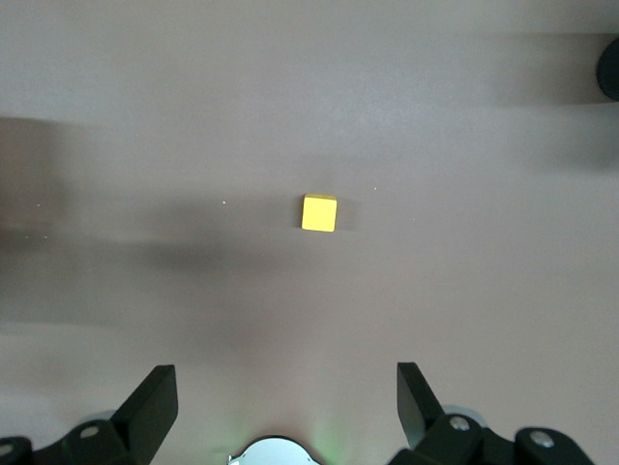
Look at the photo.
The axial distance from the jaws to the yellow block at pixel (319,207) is 40 cm.
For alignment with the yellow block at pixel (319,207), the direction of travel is right.
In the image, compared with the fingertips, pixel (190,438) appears lower.
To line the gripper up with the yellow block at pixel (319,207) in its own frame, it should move 3 cm right and 5 cm up.
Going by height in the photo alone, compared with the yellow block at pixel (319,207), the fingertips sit lower.
